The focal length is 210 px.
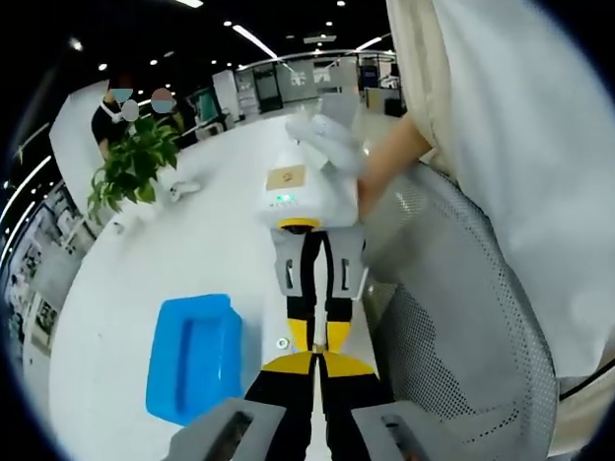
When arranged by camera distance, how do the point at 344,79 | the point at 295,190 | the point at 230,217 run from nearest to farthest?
the point at 295,190, the point at 230,217, the point at 344,79

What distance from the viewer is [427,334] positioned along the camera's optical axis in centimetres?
18.8

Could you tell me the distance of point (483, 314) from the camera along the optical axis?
0.129m

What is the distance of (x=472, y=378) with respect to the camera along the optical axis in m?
0.110

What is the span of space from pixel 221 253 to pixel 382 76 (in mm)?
4229

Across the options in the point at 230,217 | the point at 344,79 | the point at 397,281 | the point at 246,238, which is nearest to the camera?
the point at 397,281

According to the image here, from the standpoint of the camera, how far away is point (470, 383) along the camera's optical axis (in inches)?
4.29

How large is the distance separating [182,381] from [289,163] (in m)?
0.299

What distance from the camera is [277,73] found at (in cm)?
411.7

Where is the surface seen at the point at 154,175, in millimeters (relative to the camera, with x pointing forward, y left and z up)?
(500, 472, 180)

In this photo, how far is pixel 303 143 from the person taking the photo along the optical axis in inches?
5.01

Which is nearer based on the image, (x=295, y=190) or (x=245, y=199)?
(x=295, y=190)

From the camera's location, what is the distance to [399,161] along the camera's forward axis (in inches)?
8.76

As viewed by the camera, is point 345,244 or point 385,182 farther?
point 385,182

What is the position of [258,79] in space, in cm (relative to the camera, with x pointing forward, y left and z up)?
(415.3, 128.0, 384.7)

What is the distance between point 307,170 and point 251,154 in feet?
2.477

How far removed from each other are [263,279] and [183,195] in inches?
20.87

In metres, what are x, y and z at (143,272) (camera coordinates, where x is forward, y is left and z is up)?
(0.381, 0.399, -0.088)

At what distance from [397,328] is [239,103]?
5.811 m

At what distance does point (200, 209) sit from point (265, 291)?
363 millimetres

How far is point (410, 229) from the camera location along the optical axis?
0.808 feet

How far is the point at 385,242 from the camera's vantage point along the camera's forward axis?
0.941 ft

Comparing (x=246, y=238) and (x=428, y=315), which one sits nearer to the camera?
(x=428, y=315)
